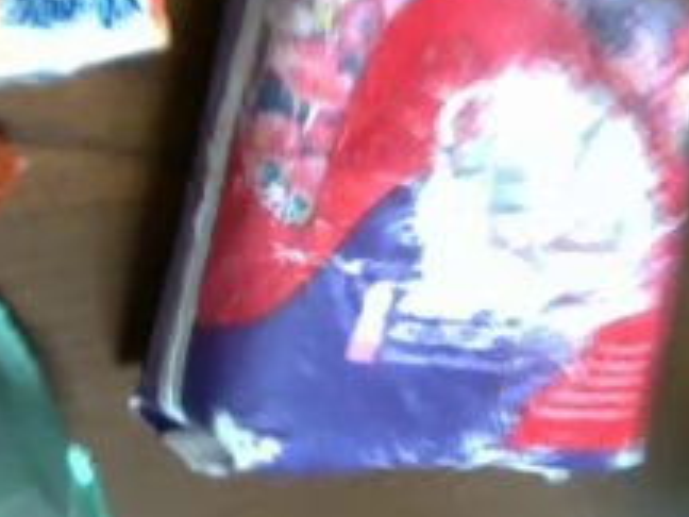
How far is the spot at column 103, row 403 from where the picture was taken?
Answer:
The spot at column 103, row 403 sits about 23.4 cm away.
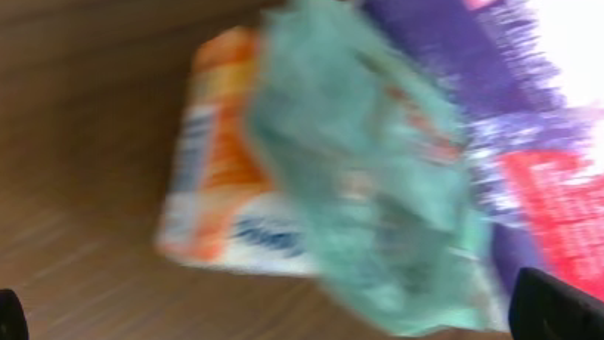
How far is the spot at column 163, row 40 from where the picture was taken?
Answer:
The spot at column 163, row 40 sits about 18.1 cm away.
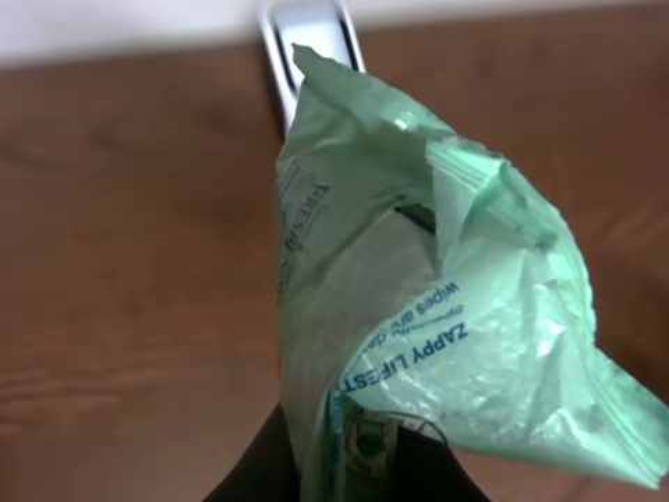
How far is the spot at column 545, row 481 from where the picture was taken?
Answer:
The spot at column 545, row 481 sits about 40.4 cm away.
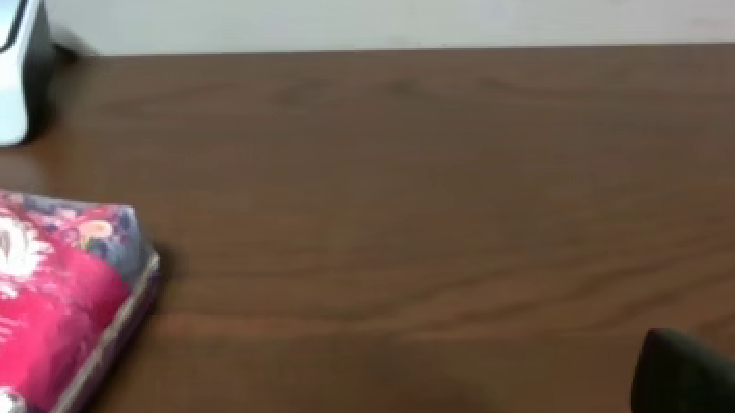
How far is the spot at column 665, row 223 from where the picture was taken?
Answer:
The spot at column 665, row 223 sits about 41.3 cm away.
